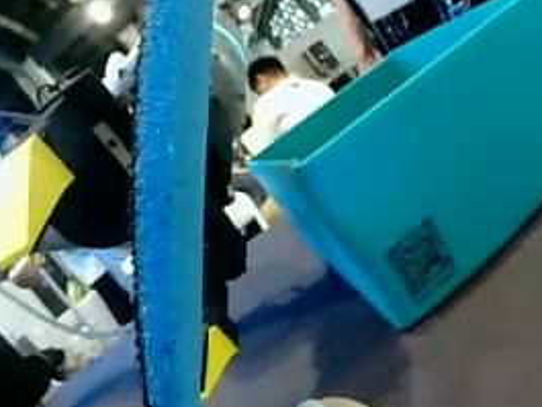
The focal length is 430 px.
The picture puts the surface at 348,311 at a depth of 37.2 cm.
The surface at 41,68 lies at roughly 609.7 cm from the camera.
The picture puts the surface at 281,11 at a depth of 721.0 cm.
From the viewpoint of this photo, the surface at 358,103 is 63.3 cm away.
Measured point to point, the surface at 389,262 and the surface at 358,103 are 40.6 cm apart.
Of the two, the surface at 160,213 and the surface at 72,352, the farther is the surface at 72,352.
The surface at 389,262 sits 27.9 cm from the camera.
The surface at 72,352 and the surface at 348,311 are 412.5 cm apart.
